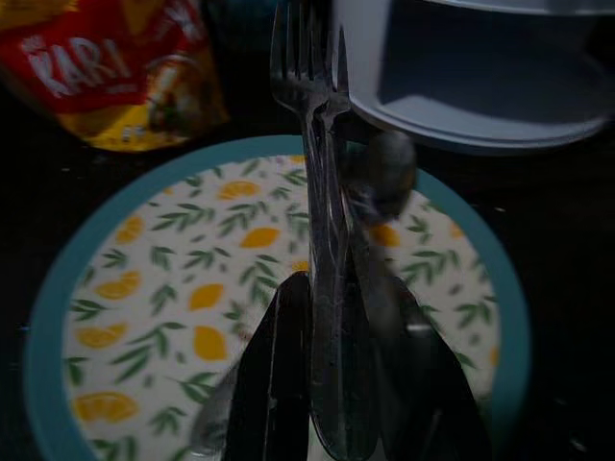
Which is closer to the camera if you compare the spot at pixel (158,111) and the spot at pixel (236,49)? -> spot at pixel (158,111)
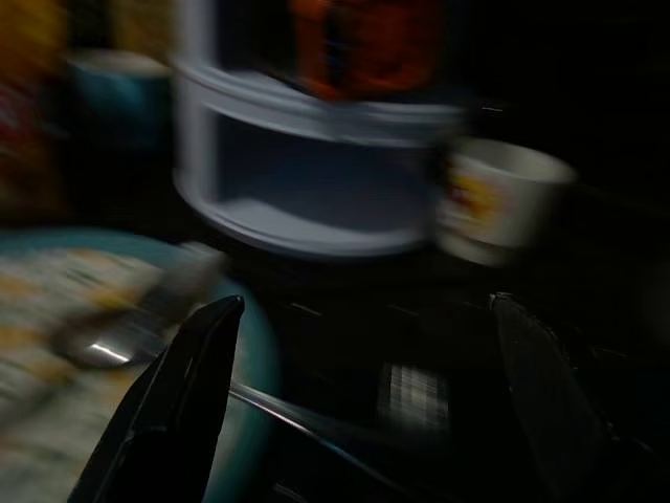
Which is closer to the camera if you compare the spoon seen at (116,335) and the white printed mug seen at (498,198)? -> spoon
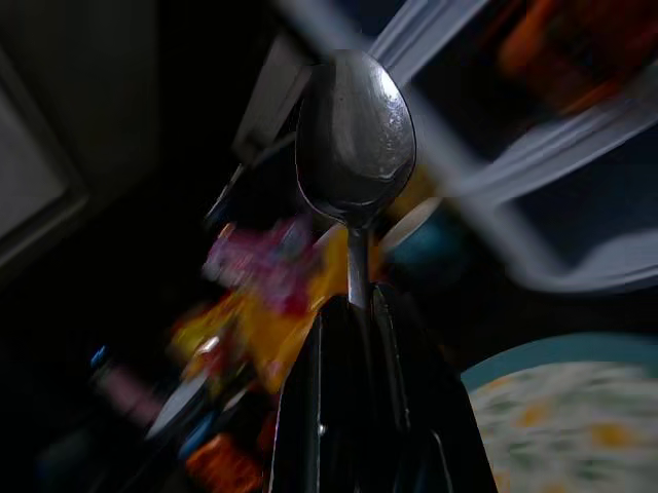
Which is closer to the camera if you compare the spot at pixel (515,358) and the spoon seen at (356,133)? -> spoon seen at (356,133)
